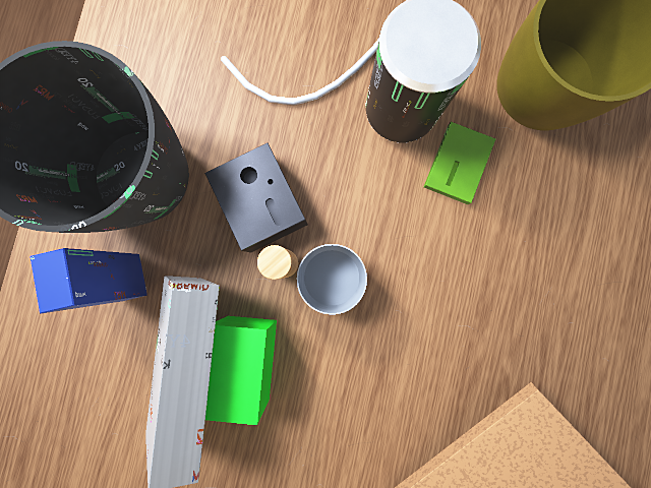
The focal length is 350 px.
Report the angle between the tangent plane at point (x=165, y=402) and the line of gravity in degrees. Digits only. 61
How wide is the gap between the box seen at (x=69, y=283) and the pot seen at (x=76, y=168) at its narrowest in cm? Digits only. 1.1
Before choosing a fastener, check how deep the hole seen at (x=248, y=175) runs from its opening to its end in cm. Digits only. 1.3
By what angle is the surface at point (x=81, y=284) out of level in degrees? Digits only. 90
